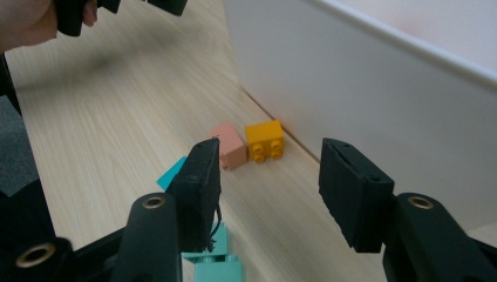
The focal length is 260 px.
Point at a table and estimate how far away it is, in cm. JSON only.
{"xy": [117, 118], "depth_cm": 28.8}
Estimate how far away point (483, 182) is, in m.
0.109
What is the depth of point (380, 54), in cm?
11.0
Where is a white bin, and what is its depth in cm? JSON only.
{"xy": [381, 106], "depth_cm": 12.8}
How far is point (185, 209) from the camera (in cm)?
7.2
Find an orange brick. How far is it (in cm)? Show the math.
Position in the image: (265, 141)
Endpoints: (248, 144), (284, 137)
Size in pixels = √((284 − 248)² + (144 − 137)²) = 37 px
Actual size ≈ 3.1 cm
Depth = focal length × actual size ÷ size in pixels = 260 × 3.1 ÷ 37 = 21.8 cm
